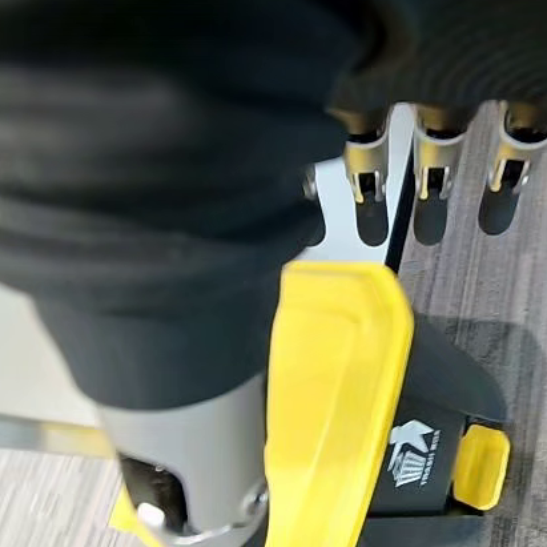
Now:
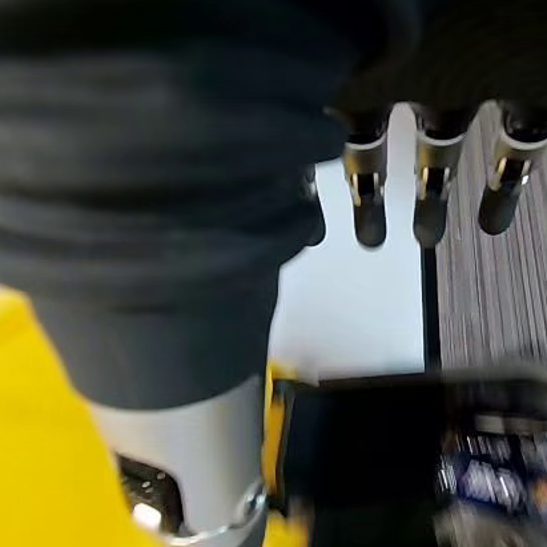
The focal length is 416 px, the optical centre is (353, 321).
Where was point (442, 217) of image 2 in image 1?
on the gripper
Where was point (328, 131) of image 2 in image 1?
on the gripper
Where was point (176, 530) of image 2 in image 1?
on the gripper
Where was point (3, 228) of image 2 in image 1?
on the gripper
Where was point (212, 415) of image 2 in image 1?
on the gripper
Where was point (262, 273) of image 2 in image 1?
on the gripper
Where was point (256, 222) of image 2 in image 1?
on the gripper
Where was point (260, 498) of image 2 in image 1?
on the gripper
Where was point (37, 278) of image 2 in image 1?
on the gripper
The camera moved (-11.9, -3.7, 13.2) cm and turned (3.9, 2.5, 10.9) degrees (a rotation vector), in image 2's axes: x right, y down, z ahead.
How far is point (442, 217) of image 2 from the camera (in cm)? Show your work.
In image 1: it moves with the camera, so can't triangulate
Depth by eye ≈ 18.6 cm
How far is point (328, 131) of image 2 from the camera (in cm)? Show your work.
In image 1: it moves with the camera, so can't triangulate
Depth by eye ≈ 5.6 cm
